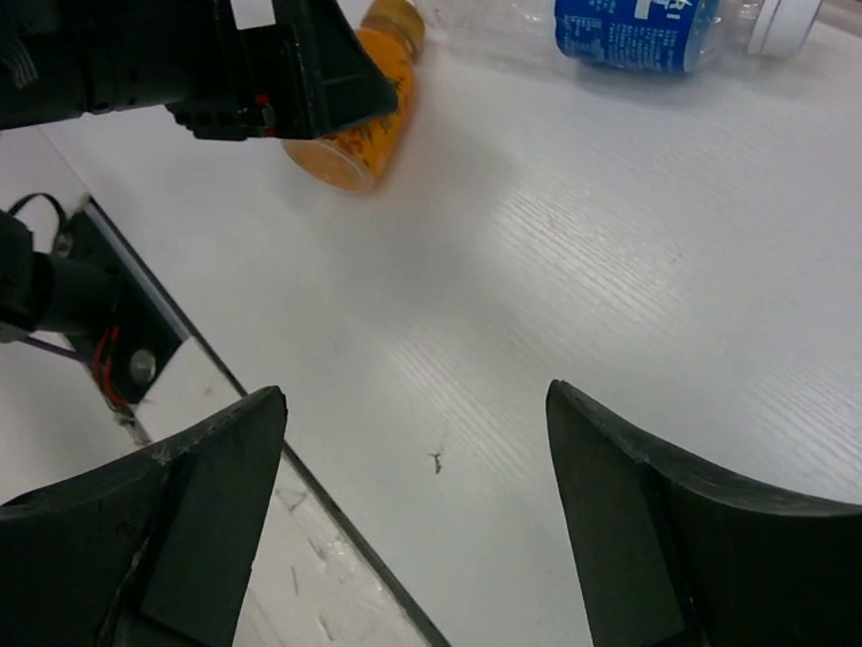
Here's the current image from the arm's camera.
Which way would a fan aimed from the orange juice bottle located at [352, 158] at the white cap located at [783, 26] push the air, right or left as seen by the camera?
[A] right [B] left
Answer:
[A]
If someone behind the camera can't find the orange juice bottle located at [352, 158], should I say check to the left or right of the white cap located at [783, 26]?
[A] left [B] right
Answer:
[A]
